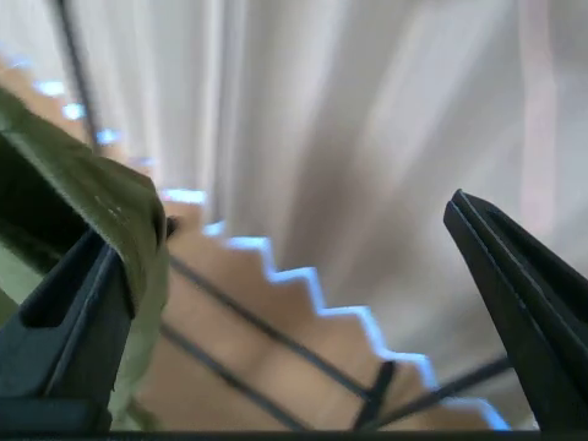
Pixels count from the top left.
Of the point at (341, 256) and the point at (336, 154), nearest the camera position is the point at (336, 154).
Looking at the point at (158, 56) and the point at (342, 363), the camera sits closer to the point at (158, 56).
The range from the camera to the point at (401, 169) is 71.3 cm.
